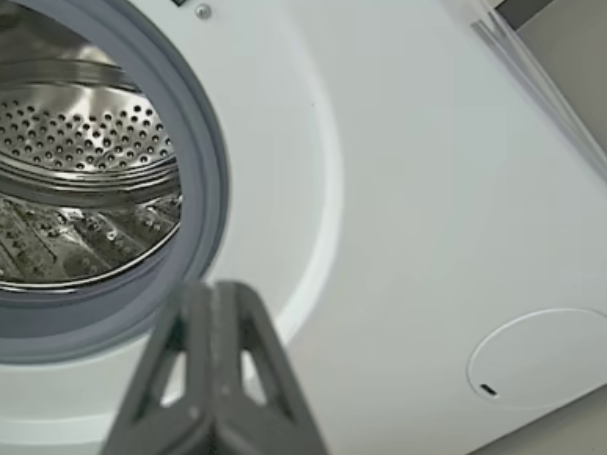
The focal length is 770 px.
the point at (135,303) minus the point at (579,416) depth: -3.9 in.
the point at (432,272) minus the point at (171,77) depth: 3.3 in.
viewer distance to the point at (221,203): 21.0 in.
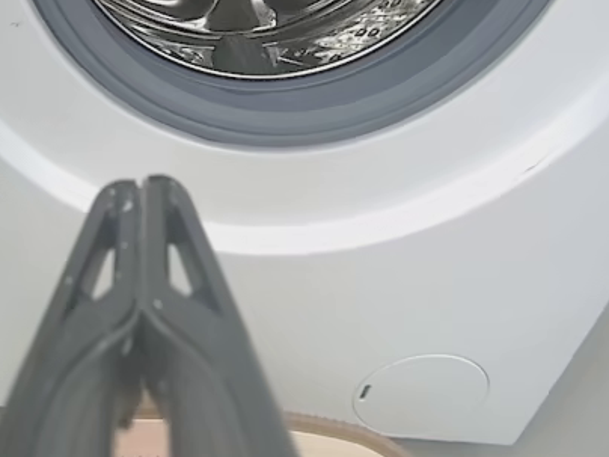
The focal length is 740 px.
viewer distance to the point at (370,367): 25.6 in.
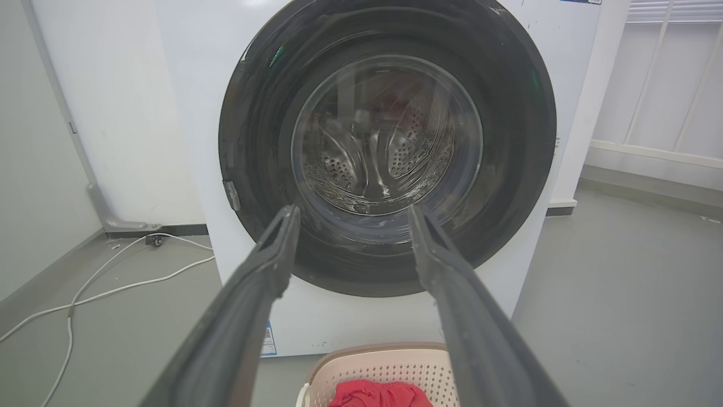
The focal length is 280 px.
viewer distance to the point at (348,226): 20.2 in.
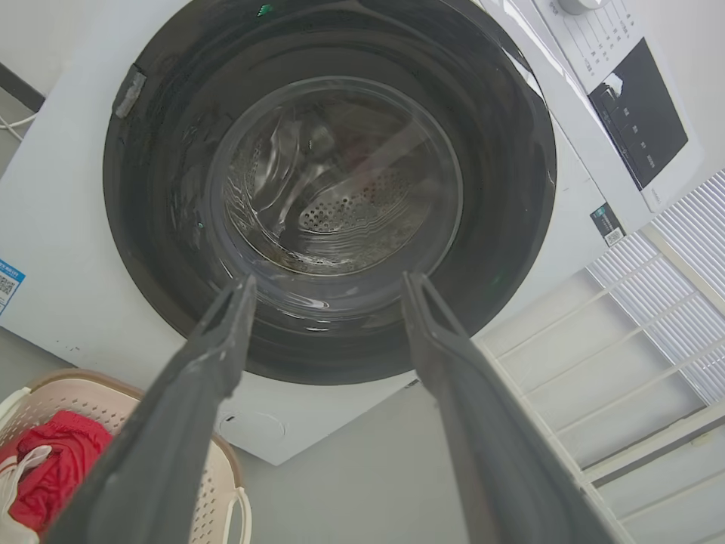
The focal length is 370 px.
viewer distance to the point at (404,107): 15.6 in.
